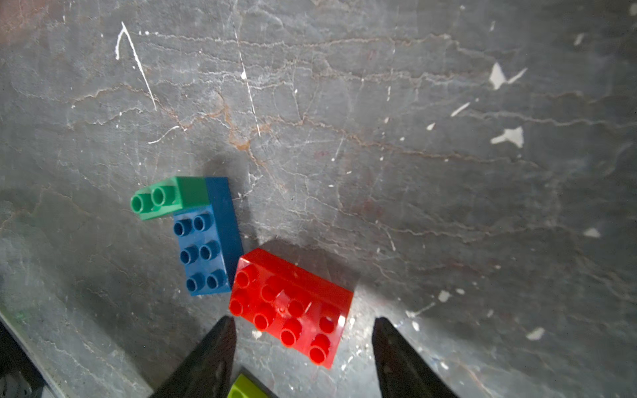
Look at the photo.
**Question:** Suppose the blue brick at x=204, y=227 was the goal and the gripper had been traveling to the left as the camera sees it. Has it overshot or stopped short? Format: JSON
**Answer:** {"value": "stopped short"}

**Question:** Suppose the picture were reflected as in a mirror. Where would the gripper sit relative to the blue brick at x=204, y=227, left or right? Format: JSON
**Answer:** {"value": "left"}

